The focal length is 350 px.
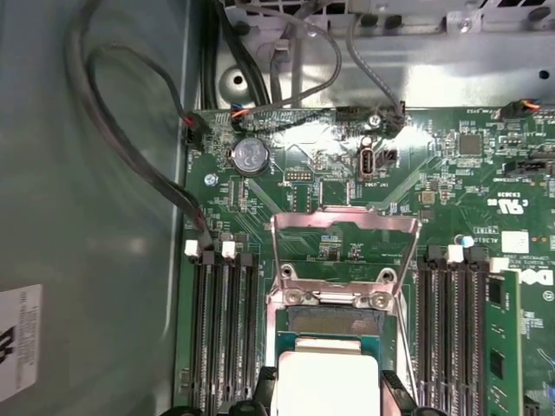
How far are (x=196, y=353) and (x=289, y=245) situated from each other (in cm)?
7.9

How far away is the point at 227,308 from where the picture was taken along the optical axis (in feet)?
0.63

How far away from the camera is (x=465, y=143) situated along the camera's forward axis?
0.624 ft

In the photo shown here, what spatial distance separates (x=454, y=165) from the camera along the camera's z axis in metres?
0.19

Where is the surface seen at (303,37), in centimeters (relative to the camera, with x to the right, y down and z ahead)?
(1.5, -10.4, 20.2)

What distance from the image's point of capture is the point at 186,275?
0.631 ft

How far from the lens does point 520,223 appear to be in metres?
0.19

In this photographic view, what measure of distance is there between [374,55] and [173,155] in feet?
0.42

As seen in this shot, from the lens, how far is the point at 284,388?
0.14 meters

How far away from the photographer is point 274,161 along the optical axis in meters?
0.19

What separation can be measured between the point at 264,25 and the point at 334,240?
136 mm

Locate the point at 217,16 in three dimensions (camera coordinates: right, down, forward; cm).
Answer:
(-3.7, -12.1, 21.0)

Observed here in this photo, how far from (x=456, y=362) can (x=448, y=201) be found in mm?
89

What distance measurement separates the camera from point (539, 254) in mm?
188
